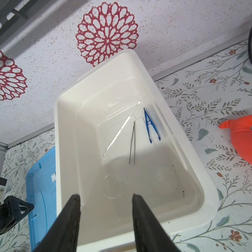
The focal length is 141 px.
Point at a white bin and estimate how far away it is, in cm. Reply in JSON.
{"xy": [65, 152], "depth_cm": 31.0}
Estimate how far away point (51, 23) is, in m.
0.341
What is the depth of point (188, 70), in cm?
41.8
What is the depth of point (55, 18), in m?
0.333
